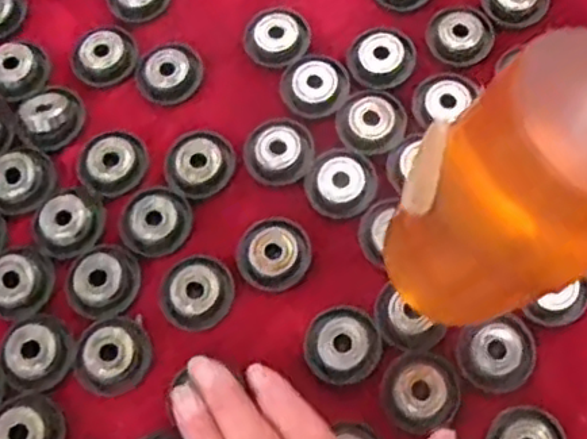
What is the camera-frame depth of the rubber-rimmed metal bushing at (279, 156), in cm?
37.1
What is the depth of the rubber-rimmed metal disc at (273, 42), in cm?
39.5
